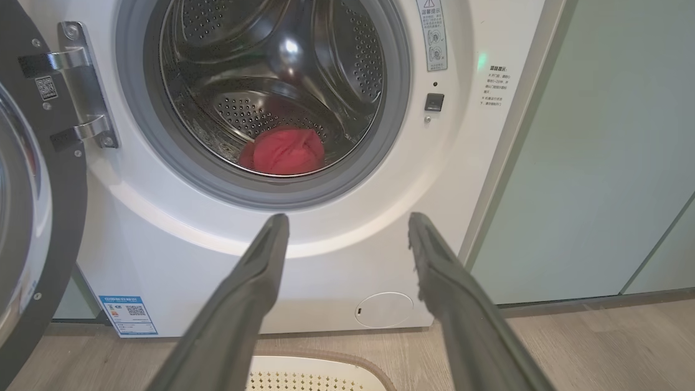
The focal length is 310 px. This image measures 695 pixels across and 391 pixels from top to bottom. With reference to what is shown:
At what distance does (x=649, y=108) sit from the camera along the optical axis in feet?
1.333

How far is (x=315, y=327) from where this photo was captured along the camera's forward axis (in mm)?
602

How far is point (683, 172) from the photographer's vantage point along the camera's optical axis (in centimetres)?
48.4

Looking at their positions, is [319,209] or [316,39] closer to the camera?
[319,209]

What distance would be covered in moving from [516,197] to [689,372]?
61.8 centimetres

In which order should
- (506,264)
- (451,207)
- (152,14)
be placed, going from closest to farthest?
1. (152,14)
2. (451,207)
3. (506,264)

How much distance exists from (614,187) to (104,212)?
77.5 cm

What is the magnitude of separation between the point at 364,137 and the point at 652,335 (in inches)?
33.46

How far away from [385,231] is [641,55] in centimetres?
41.6

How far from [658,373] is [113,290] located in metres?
1.063

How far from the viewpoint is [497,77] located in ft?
1.155

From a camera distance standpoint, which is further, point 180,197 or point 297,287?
point 297,287

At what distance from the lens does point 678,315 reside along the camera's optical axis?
726 millimetres

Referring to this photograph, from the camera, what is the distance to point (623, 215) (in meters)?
0.523

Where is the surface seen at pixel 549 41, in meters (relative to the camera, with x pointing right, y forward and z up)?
(0.239, 0.342, 0.183)

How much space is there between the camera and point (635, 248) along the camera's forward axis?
0.581 meters

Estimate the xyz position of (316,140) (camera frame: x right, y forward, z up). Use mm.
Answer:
(-62, 600, 108)

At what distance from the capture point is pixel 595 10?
32.7 cm

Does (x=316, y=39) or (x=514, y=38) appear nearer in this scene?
(x=514, y=38)

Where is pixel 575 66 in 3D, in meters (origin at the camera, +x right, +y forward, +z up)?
(0.285, 0.361, 0.162)

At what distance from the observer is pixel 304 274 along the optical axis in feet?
1.685

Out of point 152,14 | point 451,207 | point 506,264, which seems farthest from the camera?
point 506,264

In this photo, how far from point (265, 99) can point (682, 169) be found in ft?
2.645
